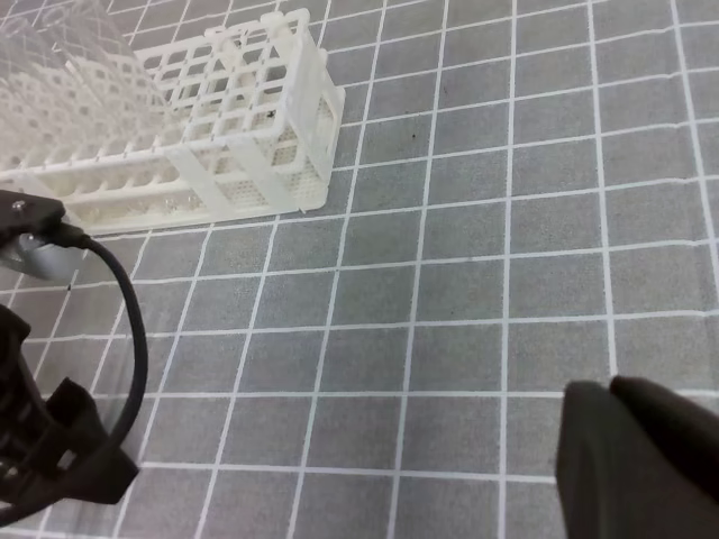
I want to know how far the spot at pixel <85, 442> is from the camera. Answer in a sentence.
Measured from the camera, the spot at pixel <85, 442> is 33.3 cm away.
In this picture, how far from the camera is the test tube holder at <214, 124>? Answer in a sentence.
From where the picture was taken, the test tube holder at <214, 124> is about 37.8 cm away.
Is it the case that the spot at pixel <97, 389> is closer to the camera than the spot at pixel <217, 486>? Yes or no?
no
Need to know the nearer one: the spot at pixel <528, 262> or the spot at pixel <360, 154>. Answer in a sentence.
Measured from the camera, the closer of the spot at pixel <528, 262> and the spot at pixel <360, 154> is the spot at pixel <528, 262>.
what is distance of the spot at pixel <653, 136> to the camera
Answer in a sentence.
The spot at pixel <653, 136> appears at a camera distance of 35.7 cm.
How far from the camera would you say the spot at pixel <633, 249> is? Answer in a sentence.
The depth at the spot at pixel <633, 249> is 32.7 cm.
